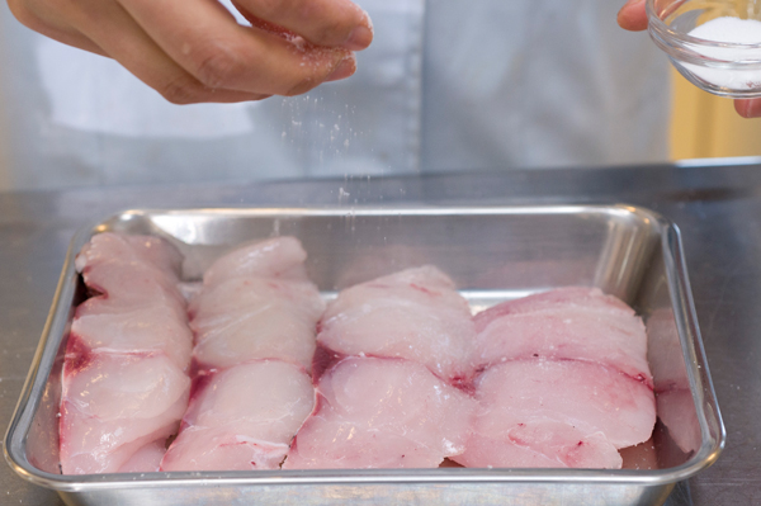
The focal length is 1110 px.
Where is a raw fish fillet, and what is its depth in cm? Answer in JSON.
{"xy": [123, 355], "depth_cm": 37.2}
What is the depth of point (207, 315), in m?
0.403
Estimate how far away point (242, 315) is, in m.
0.397
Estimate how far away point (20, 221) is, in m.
0.479
